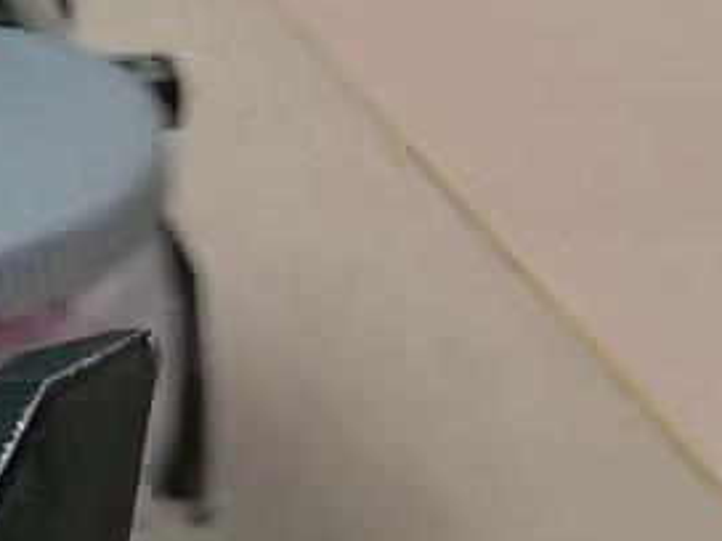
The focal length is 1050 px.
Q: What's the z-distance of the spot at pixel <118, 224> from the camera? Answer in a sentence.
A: Along the camera's viewing axis, the spot at pixel <118, 224> is 127 mm out.
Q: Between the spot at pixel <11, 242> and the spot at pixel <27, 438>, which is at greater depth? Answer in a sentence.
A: For the spot at pixel <11, 242> versus the spot at pixel <27, 438>, the deeper object is the spot at pixel <11, 242>.
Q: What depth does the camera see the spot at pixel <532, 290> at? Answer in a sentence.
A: From the lens, the spot at pixel <532, 290> is about 444 mm away.
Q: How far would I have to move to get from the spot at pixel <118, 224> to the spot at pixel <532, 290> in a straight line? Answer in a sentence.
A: The vector from the spot at pixel <118, 224> to the spot at pixel <532, 290> has a length of 333 mm.
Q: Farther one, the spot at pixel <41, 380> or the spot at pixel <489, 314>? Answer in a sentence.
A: From the camera's viewpoint, the farther of the spot at pixel <41, 380> and the spot at pixel <489, 314> is the spot at pixel <489, 314>.
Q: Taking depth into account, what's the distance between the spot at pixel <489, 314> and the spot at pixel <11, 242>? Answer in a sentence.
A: The distance from the spot at pixel <489, 314> to the spot at pixel <11, 242> is 326 mm.
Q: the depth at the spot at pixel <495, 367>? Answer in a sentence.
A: The camera depth at the spot at pixel <495, 367> is 404 mm.
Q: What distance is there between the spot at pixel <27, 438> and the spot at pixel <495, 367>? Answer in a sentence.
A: The spot at pixel <27, 438> and the spot at pixel <495, 367> are 341 mm apart.
